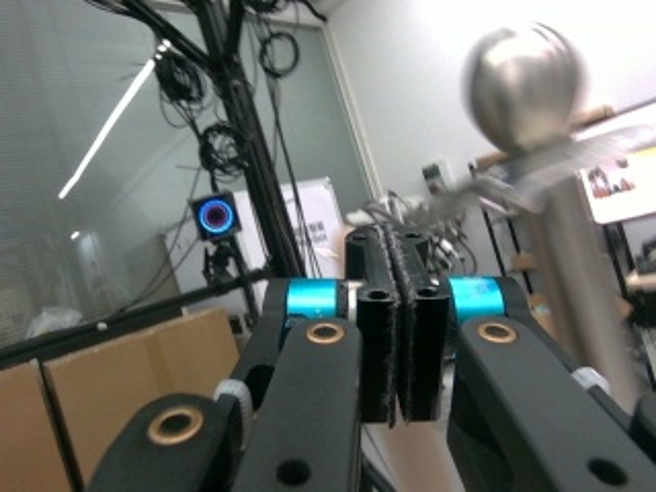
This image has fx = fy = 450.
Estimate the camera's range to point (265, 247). 5.0ft.
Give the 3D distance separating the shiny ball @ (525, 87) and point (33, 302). 9.1ft.
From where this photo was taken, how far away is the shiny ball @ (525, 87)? 0.4ft.
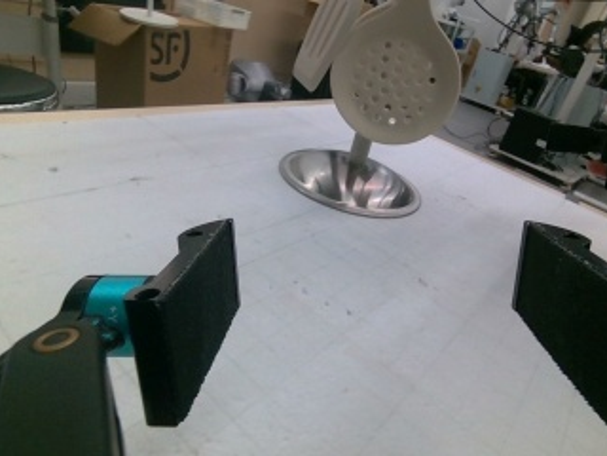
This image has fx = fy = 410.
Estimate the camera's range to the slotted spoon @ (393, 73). 1.2ft.
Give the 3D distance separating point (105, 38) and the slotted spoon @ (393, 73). 5.1ft.
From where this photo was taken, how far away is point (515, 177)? 1.9ft.
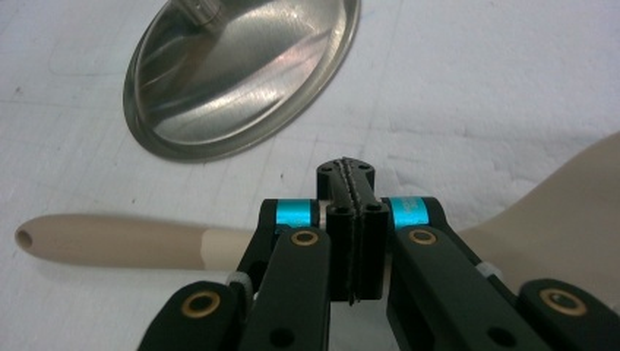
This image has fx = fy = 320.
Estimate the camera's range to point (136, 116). 0.6ft.
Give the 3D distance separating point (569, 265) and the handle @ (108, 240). 0.5ft.
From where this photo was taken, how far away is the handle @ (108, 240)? 0.5ft.
